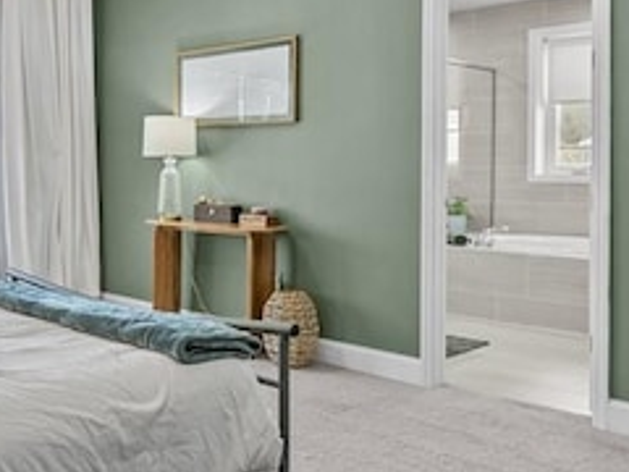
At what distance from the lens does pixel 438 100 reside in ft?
13.7

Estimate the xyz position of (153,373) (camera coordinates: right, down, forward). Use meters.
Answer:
(-0.41, 0.34, 2.00)

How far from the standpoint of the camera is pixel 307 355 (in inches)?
181

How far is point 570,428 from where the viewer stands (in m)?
3.77

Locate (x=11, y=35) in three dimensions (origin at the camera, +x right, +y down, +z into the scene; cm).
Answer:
(-201, -133, 503)

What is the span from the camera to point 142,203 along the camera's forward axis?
220 inches

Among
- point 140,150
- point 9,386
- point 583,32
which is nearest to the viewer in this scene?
point 9,386

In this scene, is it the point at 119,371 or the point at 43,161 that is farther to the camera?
the point at 43,161

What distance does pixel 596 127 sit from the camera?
12.1 feet

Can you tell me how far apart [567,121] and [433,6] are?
11.0 feet

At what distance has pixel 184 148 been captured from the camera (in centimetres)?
498

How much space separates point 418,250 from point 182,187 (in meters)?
1.78

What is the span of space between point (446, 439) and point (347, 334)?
3.78 feet

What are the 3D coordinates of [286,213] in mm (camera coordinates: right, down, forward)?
(-188, -139, 4839)

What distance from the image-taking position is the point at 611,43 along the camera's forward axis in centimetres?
365

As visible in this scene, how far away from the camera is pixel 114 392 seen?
1.88 m

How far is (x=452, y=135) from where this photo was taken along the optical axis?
7.65 metres

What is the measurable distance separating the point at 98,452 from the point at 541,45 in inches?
244

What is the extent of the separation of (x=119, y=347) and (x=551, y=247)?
4934 millimetres

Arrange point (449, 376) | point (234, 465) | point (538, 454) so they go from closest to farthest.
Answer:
point (234, 465)
point (538, 454)
point (449, 376)

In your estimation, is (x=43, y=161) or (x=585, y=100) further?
(x=585, y=100)

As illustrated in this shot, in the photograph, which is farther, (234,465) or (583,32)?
(583,32)

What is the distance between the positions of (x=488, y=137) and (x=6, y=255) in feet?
14.3
